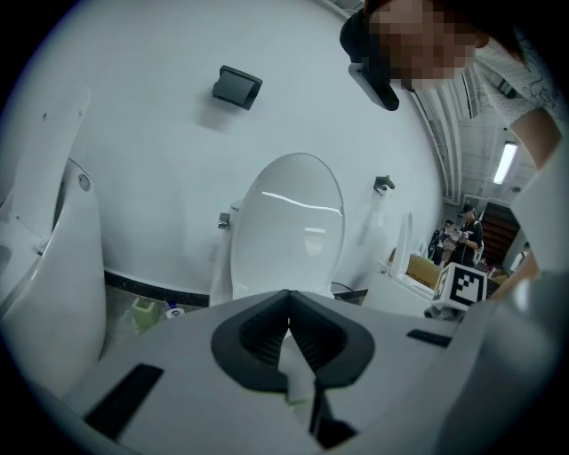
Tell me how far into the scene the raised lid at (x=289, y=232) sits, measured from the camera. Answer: 14.0 inches.
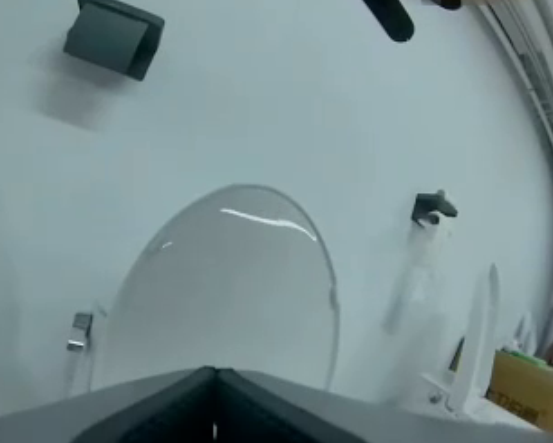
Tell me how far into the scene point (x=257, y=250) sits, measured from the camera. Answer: 14.5 inches.
